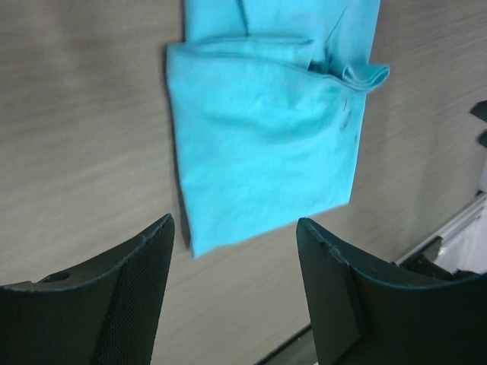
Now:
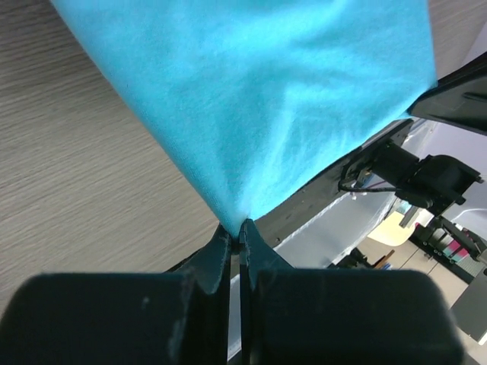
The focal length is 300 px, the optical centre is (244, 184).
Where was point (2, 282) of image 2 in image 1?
out of view
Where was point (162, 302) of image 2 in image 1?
on the gripper
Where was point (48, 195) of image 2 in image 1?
[198, 319]
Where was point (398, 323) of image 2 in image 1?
on the gripper
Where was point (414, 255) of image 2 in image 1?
out of view
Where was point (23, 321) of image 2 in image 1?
on the gripper
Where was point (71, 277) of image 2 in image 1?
on the gripper
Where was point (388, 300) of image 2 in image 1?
on the gripper
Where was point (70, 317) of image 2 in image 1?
on the gripper
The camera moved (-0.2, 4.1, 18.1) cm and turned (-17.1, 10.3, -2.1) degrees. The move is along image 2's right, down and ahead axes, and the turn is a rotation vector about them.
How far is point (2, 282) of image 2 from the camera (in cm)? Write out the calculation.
In image 1: out of view, so can't triangulate
Estimated depth ≈ 19.4 cm
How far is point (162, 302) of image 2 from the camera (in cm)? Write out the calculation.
In image 1: it moves with the camera, so can't triangulate
Estimated depth ≈ 3.2 cm
